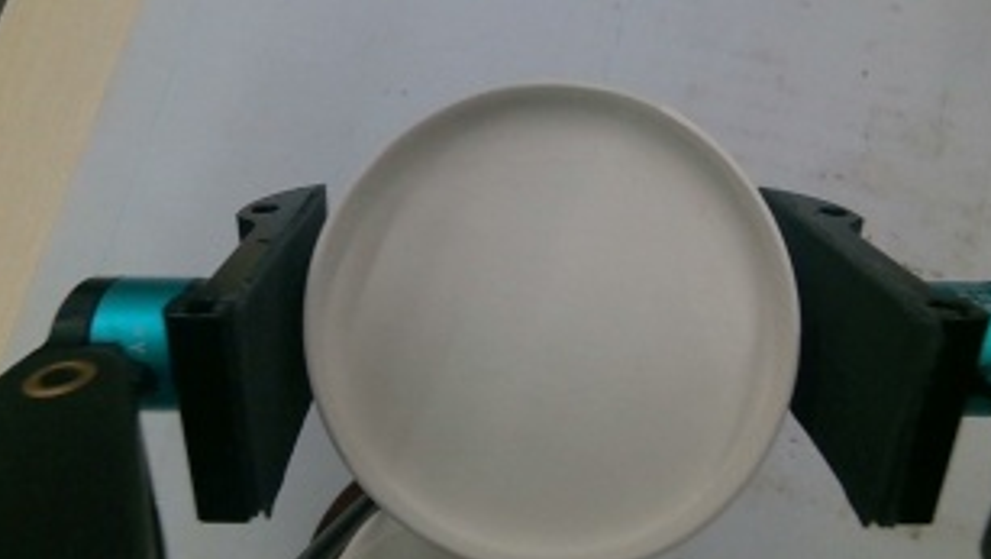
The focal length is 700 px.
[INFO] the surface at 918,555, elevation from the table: 0.0 centimetres
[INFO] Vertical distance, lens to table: 28.2 centimetres
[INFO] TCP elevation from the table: 16.9 centimetres
